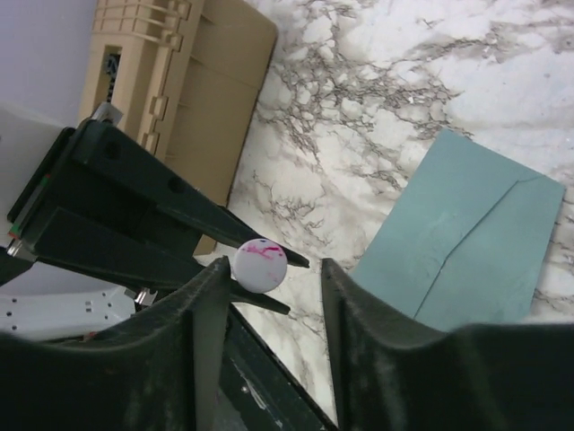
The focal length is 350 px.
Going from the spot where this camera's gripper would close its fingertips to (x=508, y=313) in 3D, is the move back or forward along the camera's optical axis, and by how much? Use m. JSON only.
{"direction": "forward", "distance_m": 0.177}

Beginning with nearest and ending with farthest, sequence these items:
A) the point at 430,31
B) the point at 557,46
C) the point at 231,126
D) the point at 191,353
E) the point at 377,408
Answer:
the point at 377,408, the point at 191,353, the point at 557,46, the point at 430,31, the point at 231,126

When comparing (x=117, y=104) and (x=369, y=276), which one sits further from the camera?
(x=117, y=104)

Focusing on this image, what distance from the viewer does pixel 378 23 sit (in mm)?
446

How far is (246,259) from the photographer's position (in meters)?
0.131

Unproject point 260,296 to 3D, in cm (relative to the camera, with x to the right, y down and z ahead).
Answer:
(-1.5, 4.0, 18.1)

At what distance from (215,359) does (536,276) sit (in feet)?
1.033

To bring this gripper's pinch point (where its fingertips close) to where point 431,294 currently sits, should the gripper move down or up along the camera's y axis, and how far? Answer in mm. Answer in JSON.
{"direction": "down", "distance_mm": 63}

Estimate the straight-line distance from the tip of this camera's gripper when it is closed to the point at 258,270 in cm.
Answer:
1.7

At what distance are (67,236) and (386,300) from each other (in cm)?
34.9

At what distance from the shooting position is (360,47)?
0.464 meters

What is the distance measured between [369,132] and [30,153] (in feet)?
1.221

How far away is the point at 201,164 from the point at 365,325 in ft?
1.709

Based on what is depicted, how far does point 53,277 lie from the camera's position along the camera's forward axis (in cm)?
77.2

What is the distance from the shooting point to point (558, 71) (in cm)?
31.3

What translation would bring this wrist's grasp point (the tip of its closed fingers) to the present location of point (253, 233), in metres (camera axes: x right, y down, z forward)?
(-0.013, -0.011, 0.034)

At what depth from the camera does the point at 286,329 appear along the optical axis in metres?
0.520

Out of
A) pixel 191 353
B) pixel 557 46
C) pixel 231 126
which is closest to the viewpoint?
pixel 191 353

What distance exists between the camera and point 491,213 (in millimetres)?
342

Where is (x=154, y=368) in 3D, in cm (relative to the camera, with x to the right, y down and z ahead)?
(-2.7, 3.0, 6.9)

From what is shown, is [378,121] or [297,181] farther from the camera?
[297,181]

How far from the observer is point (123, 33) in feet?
1.495

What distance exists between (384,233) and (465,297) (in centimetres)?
11.2

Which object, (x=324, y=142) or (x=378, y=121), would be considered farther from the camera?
(x=324, y=142)

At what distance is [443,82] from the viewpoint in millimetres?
384

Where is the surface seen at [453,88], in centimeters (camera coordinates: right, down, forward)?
(17.6, -14.0, 37.6)

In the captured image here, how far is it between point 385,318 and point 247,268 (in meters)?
0.063
